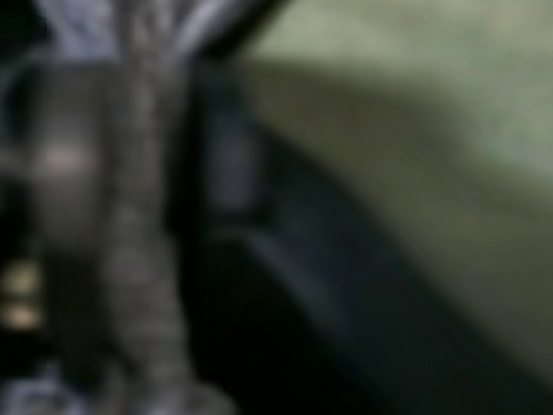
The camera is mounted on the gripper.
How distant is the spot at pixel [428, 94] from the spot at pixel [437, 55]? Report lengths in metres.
About 0.006 m.
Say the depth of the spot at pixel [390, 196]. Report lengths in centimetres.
About 12.1 cm.
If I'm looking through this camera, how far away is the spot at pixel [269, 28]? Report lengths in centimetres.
About 11.5 cm.
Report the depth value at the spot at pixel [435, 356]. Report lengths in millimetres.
About 67 mm.
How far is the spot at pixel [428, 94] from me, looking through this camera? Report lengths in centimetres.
About 11.6 cm.
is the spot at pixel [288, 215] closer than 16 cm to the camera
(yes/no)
Yes.
